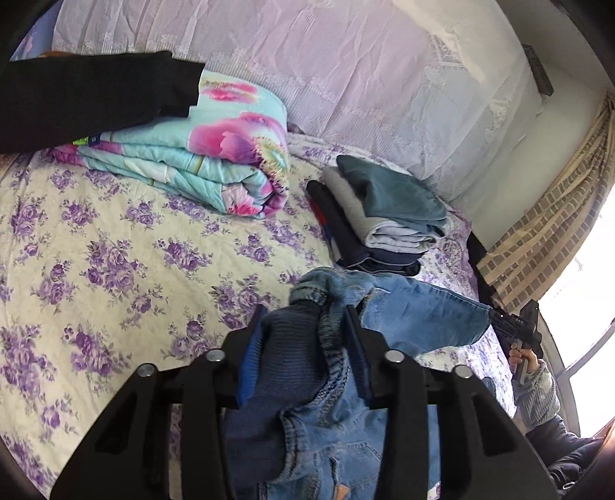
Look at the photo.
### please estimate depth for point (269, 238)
approximately 343 millimeters

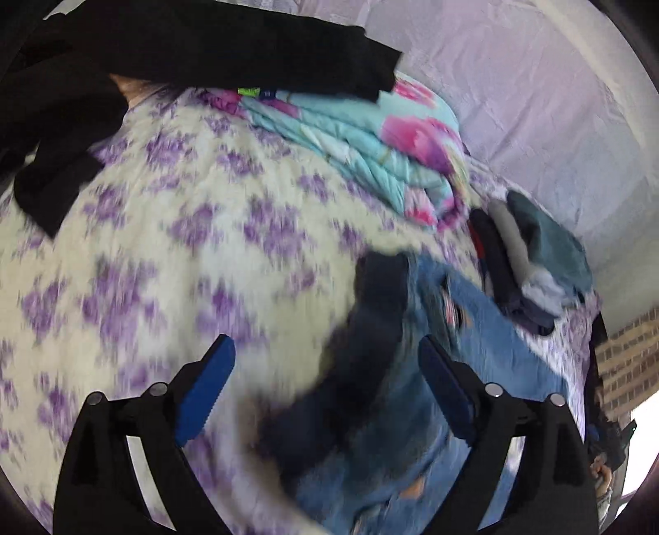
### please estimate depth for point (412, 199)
approximately 303 millimeters

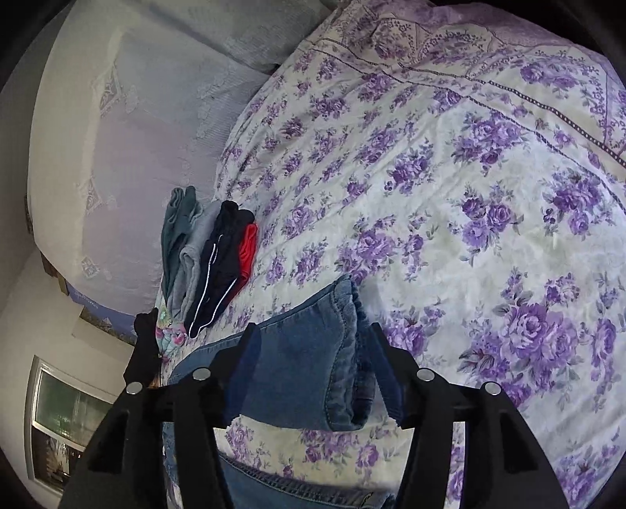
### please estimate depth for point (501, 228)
approximately 118 millimeters

